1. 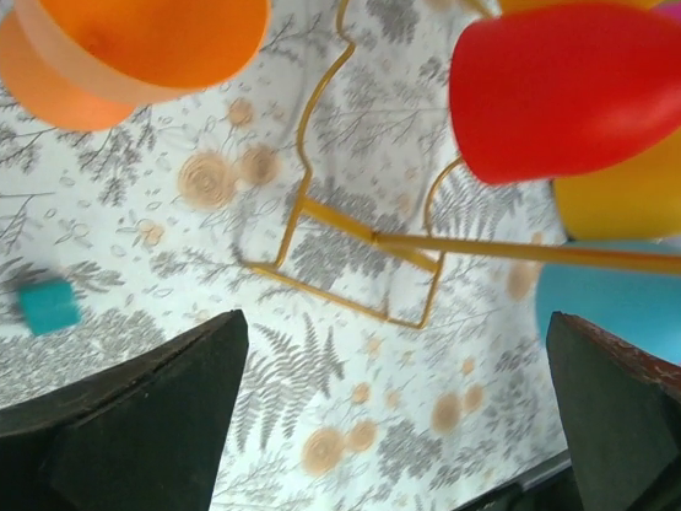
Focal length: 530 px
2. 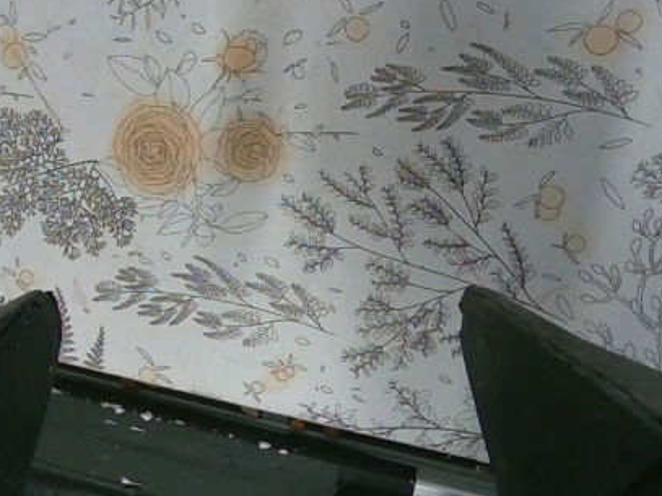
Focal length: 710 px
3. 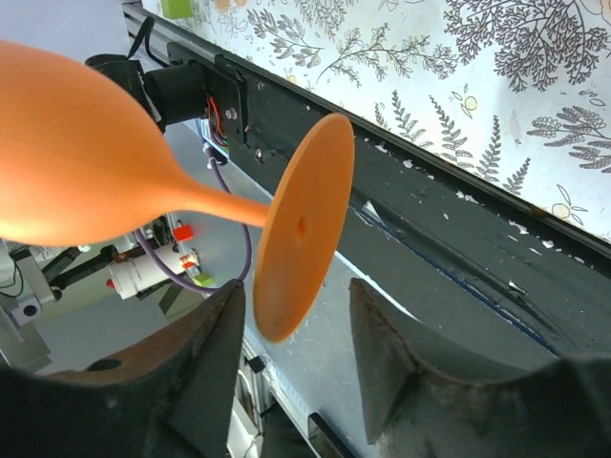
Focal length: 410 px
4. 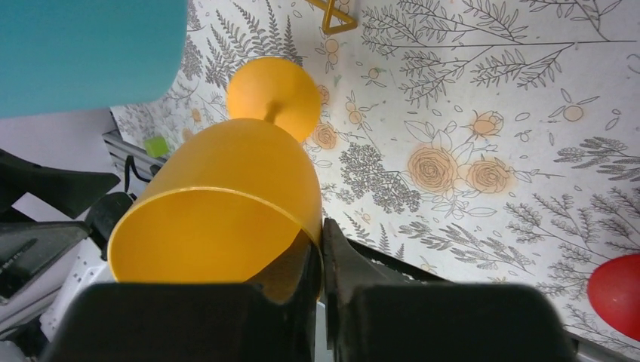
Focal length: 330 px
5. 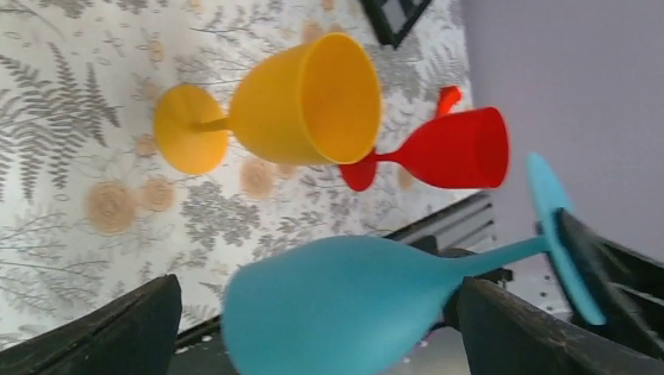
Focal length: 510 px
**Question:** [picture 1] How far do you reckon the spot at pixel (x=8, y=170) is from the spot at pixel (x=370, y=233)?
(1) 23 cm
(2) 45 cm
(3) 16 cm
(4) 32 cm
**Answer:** (1) 23 cm

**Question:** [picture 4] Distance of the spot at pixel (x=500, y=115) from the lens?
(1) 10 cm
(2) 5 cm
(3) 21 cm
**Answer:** (3) 21 cm

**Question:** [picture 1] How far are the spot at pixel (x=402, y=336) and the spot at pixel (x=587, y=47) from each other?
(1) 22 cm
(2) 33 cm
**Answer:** (2) 33 cm

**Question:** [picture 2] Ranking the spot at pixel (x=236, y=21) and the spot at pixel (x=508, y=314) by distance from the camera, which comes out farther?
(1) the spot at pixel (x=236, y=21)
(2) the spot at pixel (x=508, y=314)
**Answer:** (1) the spot at pixel (x=236, y=21)

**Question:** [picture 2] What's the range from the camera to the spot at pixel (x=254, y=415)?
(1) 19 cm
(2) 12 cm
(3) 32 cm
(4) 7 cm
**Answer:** (3) 32 cm

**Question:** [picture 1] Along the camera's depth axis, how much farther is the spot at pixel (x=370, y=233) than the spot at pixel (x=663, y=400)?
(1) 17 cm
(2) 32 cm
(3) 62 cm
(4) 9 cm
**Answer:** (2) 32 cm

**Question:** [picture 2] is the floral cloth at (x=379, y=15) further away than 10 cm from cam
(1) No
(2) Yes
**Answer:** (2) Yes

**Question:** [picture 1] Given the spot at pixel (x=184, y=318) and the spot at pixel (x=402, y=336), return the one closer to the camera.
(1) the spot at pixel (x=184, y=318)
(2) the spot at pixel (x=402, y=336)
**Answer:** (1) the spot at pixel (x=184, y=318)

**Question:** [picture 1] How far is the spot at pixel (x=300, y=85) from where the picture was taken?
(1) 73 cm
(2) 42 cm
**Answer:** (2) 42 cm

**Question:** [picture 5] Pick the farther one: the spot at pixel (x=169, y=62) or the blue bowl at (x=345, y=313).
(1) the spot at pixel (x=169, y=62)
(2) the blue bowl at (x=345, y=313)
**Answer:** (1) the spot at pixel (x=169, y=62)

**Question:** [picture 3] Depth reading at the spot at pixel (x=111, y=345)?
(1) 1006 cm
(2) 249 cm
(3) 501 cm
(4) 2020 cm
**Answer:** (2) 249 cm

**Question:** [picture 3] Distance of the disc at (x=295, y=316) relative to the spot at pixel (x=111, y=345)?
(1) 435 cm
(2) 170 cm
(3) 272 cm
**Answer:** (3) 272 cm

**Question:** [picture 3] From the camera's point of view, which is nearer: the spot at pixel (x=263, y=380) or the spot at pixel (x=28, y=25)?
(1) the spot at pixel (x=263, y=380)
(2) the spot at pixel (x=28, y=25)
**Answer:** (2) the spot at pixel (x=28, y=25)

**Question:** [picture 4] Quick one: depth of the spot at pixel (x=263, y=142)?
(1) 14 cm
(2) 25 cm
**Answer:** (1) 14 cm

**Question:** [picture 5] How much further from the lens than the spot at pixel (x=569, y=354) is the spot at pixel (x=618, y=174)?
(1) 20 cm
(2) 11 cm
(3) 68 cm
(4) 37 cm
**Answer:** (3) 68 cm

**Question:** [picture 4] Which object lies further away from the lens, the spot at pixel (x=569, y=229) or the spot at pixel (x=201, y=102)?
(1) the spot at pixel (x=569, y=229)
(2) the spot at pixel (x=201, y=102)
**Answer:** (2) the spot at pixel (x=201, y=102)

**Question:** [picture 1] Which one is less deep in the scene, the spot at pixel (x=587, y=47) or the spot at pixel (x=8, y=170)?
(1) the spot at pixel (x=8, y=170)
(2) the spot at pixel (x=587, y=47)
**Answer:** (2) the spot at pixel (x=587, y=47)

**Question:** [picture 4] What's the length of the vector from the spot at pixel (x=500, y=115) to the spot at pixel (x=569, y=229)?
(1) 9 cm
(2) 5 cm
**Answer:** (1) 9 cm

